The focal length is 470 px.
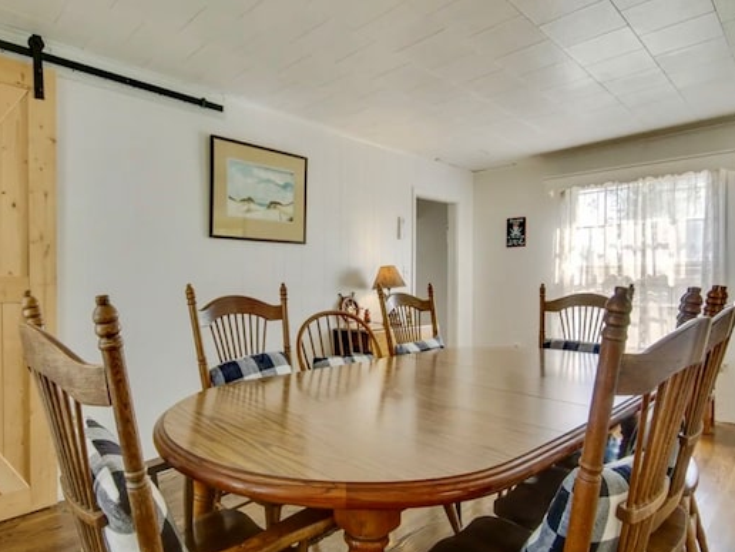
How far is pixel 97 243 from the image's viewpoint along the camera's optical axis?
2.41 meters

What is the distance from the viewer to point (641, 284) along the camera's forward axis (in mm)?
4065

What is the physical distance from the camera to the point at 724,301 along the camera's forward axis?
146 centimetres

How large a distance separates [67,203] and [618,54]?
9.80 ft

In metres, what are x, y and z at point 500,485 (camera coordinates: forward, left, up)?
(0.91, -0.25, -0.40)

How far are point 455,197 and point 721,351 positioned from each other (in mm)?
4060

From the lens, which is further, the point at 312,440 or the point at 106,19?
the point at 106,19

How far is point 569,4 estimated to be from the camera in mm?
2118

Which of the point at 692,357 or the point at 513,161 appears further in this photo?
the point at 513,161

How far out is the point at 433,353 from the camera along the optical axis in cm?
231

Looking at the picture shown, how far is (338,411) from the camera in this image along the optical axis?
128 cm

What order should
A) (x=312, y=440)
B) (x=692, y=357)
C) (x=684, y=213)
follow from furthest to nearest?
(x=684, y=213) → (x=312, y=440) → (x=692, y=357)

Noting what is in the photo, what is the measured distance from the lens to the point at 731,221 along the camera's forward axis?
147 inches

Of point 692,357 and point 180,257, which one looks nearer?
point 692,357

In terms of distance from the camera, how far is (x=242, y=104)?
10.3 ft

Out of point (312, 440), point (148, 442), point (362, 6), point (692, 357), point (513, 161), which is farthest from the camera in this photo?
point (513, 161)

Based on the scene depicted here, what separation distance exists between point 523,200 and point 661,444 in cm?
431

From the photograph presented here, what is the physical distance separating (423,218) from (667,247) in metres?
2.67

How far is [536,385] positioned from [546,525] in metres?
0.90

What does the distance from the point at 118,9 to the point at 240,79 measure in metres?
0.83

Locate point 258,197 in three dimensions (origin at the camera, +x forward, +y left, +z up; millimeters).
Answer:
(3166, 750, 534)

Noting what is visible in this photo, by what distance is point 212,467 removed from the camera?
0.91 meters

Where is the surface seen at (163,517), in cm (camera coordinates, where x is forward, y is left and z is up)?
(76, 35, -41)
